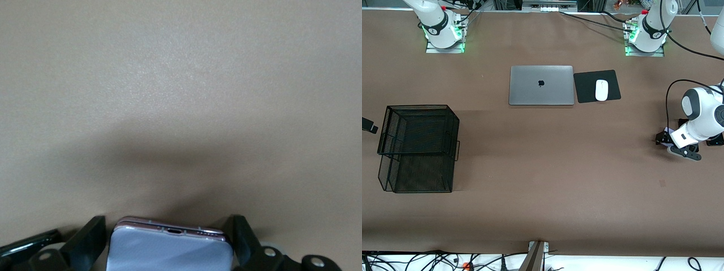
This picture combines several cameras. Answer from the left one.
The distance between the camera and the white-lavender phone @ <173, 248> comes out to 0.128 metres.
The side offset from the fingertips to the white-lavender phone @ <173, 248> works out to 0.005 metres right.
